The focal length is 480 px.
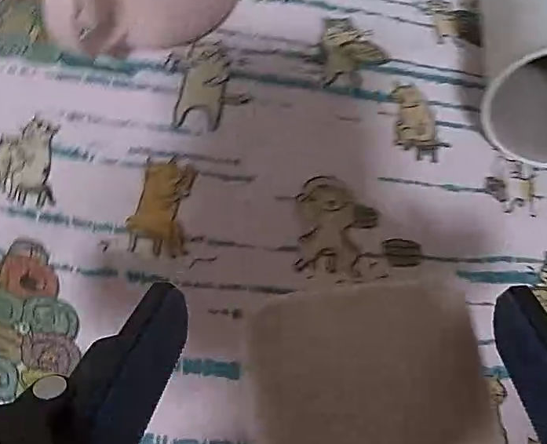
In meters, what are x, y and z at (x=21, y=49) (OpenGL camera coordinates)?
(-0.130, 0.082, -0.209)

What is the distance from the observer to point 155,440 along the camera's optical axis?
153mm

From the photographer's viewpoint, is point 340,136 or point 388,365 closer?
point 388,365

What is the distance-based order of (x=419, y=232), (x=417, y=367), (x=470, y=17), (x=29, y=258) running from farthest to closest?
(x=470, y=17) → (x=419, y=232) → (x=29, y=258) → (x=417, y=367)

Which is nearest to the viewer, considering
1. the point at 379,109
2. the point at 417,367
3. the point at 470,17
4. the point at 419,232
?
the point at 417,367

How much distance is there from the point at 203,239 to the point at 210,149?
0.041m

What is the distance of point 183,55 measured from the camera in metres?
0.220

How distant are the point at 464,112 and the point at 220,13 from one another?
0.438 feet

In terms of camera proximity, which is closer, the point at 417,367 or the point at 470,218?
the point at 417,367

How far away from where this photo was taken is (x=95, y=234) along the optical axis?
0.180m

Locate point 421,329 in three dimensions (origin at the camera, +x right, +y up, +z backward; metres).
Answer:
(0.035, -0.027, -0.111)

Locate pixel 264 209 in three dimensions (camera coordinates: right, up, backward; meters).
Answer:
(-0.003, 0.005, -0.194)

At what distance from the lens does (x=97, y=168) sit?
19.1 centimetres

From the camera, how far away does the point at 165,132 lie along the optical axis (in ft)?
0.664

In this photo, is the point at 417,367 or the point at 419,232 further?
the point at 419,232

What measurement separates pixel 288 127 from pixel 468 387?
14.0 centimetres

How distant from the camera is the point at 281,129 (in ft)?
0.690

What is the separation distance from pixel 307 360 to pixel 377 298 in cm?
2.3

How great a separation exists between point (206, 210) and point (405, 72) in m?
0.127

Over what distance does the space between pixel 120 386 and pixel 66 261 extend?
107 millimetres

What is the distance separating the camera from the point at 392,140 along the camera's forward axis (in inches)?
8.49

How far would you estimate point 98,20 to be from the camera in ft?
0.597

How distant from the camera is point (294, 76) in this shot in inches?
8.79
